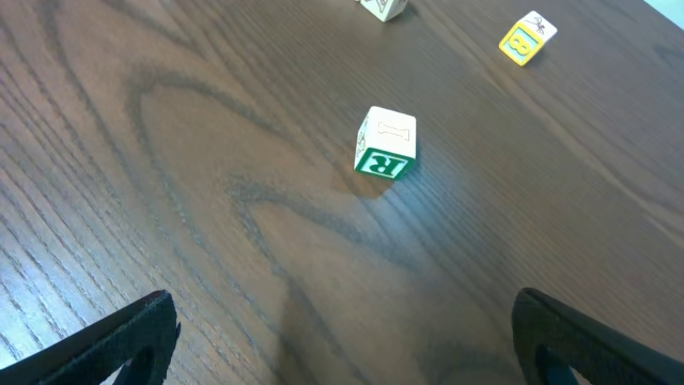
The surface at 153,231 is 0.0 inches above the table.
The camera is 7.3 inches above the table.
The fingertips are 3.5 inches off the table.
